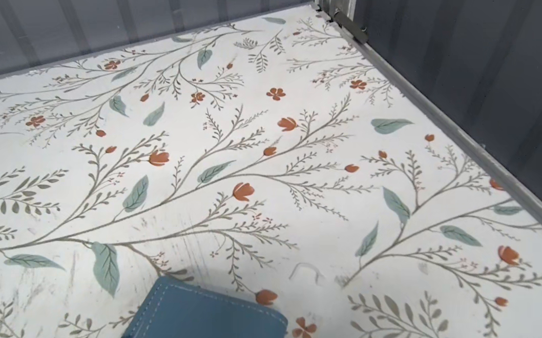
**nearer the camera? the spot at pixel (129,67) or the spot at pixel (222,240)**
the spot at pixel (222,240)

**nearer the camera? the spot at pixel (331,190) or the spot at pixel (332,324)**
the spot at pixel (332,324)

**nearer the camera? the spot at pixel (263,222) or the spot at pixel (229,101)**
the spot at pixel (263,222)

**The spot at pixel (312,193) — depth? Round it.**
25 cm

